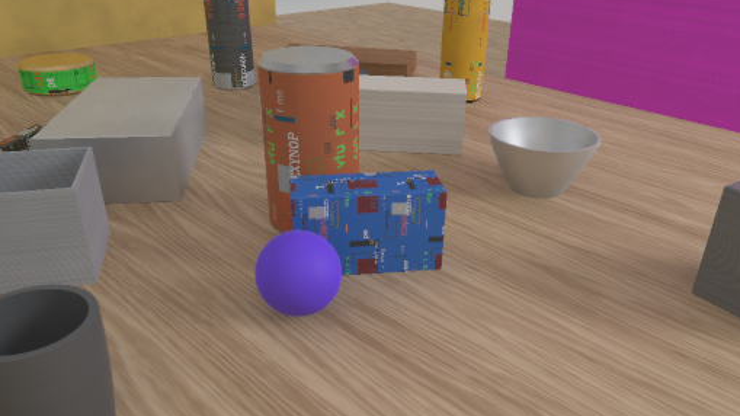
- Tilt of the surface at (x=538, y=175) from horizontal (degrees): 64
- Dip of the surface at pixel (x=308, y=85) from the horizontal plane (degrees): 90
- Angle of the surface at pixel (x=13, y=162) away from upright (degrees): 0
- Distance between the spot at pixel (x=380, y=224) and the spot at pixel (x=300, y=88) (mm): 98
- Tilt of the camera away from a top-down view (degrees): 65
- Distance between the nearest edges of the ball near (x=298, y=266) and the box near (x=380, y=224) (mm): 10
